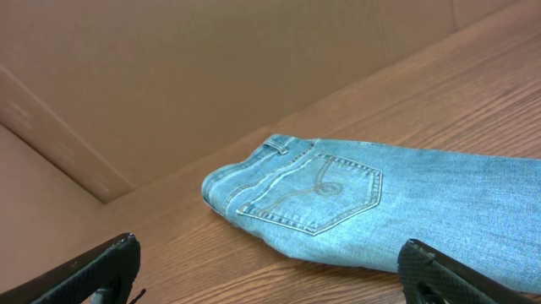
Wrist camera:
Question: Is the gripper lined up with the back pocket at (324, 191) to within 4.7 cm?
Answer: No

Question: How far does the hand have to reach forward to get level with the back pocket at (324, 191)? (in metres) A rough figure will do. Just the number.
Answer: 0.18

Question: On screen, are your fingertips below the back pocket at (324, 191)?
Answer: Yes

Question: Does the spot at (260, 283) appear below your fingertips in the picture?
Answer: Yes

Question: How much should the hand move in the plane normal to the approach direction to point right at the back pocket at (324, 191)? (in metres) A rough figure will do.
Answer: 0.06 right, 0.10 down

